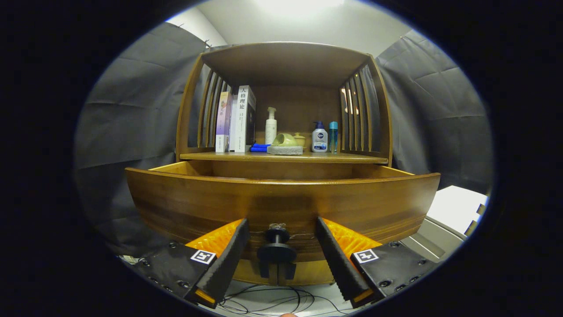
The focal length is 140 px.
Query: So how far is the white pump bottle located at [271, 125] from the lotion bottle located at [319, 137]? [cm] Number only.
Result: 19.1
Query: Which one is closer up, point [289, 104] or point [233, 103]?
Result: point [233, 103]
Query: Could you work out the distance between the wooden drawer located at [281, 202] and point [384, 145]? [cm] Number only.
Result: 31.9
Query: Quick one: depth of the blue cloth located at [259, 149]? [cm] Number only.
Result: 46.4
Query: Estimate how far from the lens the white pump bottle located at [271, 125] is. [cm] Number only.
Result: 52.1
